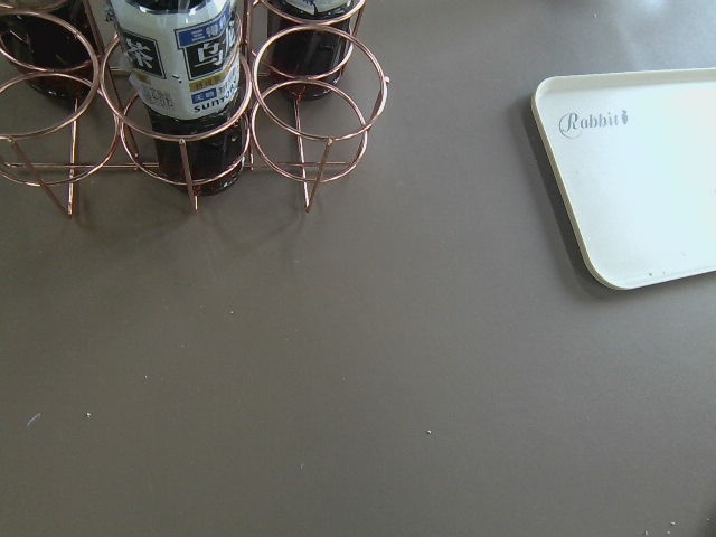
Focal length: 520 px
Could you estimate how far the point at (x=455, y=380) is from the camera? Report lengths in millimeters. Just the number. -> 417
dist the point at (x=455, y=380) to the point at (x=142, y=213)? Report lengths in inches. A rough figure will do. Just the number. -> 11
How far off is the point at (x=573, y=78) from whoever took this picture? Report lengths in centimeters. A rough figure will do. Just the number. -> 53
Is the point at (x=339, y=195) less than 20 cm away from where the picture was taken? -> nope
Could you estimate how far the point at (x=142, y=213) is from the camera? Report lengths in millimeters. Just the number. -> 399
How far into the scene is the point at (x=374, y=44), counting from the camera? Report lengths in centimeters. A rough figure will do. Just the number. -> 49
